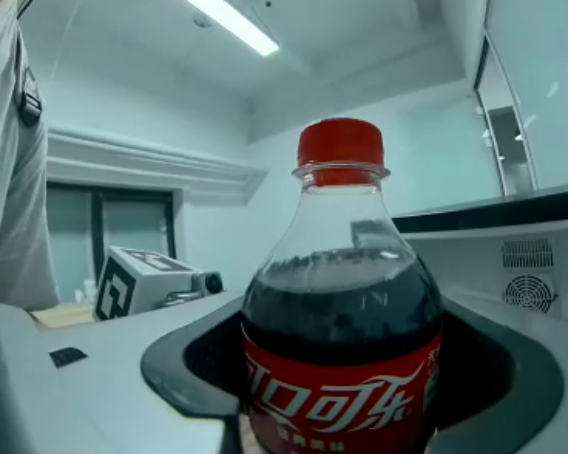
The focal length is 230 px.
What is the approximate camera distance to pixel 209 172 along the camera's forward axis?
2.793m

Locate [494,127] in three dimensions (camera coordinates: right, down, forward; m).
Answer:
(1.913, -0.850, 1.437)

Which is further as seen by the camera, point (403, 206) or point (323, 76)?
point (323, 76)

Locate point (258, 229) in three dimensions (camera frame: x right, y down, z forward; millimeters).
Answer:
(-340, 33, 3225)

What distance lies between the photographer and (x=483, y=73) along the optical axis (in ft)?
4.023

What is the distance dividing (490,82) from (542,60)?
137.1 centimetres

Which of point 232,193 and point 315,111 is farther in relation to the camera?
point 232,193

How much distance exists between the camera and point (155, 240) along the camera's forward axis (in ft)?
8.810

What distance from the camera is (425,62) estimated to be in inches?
69.78

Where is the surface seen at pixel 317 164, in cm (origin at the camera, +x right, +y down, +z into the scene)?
(1.1, -2.2, 8.0)

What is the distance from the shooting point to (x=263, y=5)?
166.9 centimetres

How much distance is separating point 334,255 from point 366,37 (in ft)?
10.267

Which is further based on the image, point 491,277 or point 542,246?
point 491,277

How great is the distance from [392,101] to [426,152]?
27.50 inches

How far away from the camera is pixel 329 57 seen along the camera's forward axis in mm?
2468

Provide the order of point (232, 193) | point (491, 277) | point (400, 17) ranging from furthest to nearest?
1. point (232, 193)
2. point (400, 17)
3. point (491, 277)

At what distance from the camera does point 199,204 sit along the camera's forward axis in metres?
2.844

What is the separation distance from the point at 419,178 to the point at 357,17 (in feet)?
6.233

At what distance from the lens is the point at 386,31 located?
192.4cm

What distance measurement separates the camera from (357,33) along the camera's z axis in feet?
6.585

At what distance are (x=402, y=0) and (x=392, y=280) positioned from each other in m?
2.767

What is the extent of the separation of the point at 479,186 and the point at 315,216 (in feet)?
7.689

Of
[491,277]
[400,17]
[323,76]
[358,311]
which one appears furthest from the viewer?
[323,76]
